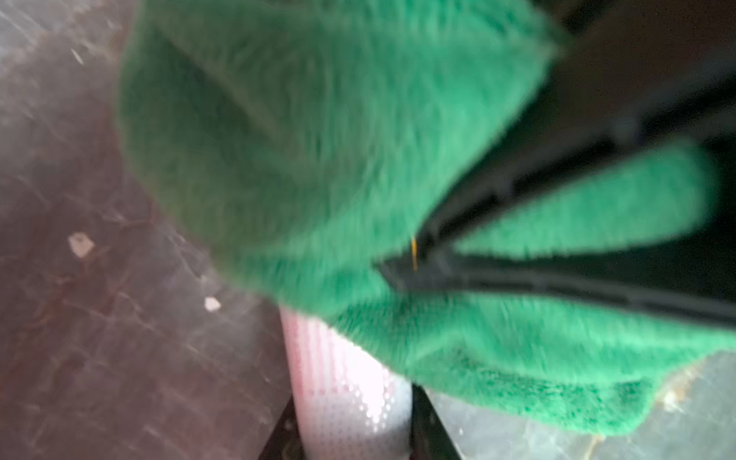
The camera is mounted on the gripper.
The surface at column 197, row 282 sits 9.4cm from the camera.
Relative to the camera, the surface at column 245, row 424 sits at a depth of 9.7cm.
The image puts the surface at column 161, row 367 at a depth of 9.5cm.
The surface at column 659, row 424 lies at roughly 10.9cm from the camera.
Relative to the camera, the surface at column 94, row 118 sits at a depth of 9.0cm.
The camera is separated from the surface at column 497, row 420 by 10.4cm.
